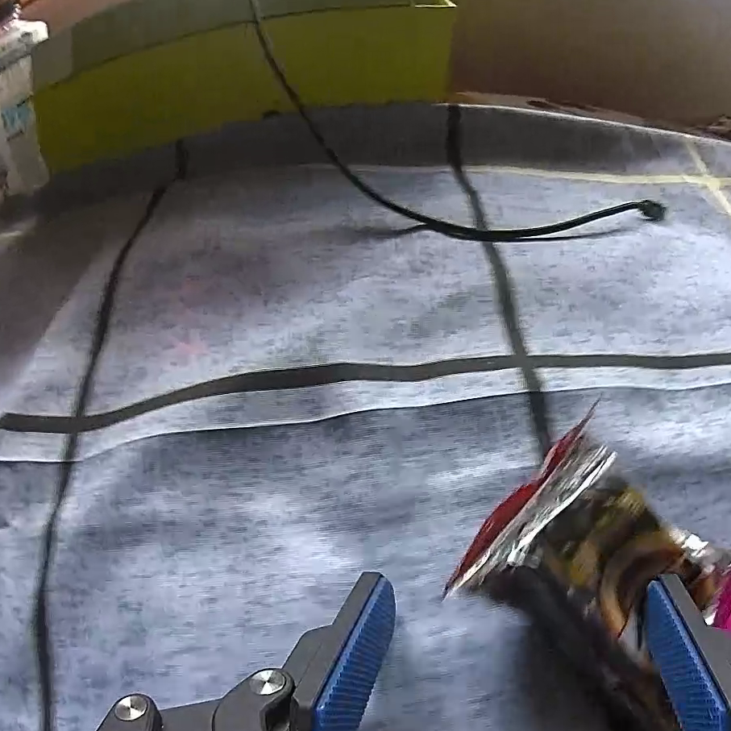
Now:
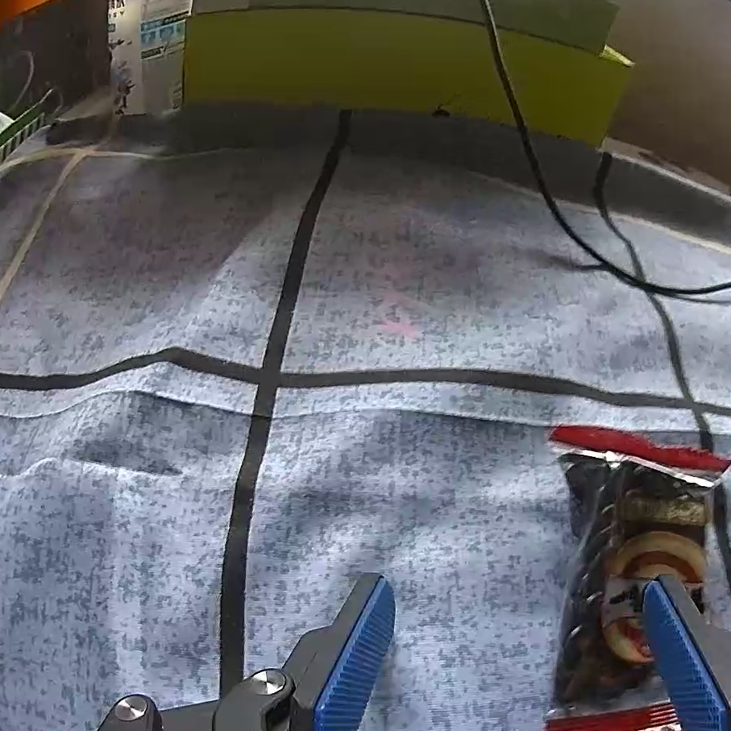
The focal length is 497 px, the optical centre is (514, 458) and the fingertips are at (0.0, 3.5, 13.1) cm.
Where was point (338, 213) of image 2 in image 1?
[145, 246]
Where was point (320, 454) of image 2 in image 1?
[98, 491]
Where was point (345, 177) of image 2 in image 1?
[161, 209]
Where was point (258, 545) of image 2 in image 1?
[54, 584]
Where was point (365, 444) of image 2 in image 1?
[131, 476]
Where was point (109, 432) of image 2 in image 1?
out of view
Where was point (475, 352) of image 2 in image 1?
[243, 356]
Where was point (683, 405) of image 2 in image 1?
[509, 363]
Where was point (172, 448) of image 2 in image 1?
[5, 504]
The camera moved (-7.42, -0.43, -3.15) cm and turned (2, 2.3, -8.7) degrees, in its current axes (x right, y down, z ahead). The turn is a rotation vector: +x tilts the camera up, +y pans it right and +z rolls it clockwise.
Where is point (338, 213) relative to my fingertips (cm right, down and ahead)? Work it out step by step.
Match in image 1: (145, 246)
Lens distortion: too large to triangulate
Depth ≈ 18.7 cm
Right of the camera ≈ -7.7 cm
Down from the camera ≈ -10.6 cm
From the fingertips = (right, down, depth) - fingertips = (-7.7, -10.6, 18.7) - (0.0, 3.5, 13.1) = (-7.7, -14.1, 5.6) cm
Would the fingertips close on that exact spot? no
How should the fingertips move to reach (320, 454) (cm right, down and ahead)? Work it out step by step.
Match in image 1: (98, 491)
Lens distortion: too large to triangulate
Depth ≈ 14.0 cm
Right of the camera ≈ -5.8 cm
Down from the camera ≈ -0.1 cm
From the fingertips = (right, down, depth) - fingertips = (-5.8, -0.1, 14.0) - (0.0, 3.5, 13.1) = (-5.8, -3.6, 0.9) cm
Would the fingertips close on that exact spot? no
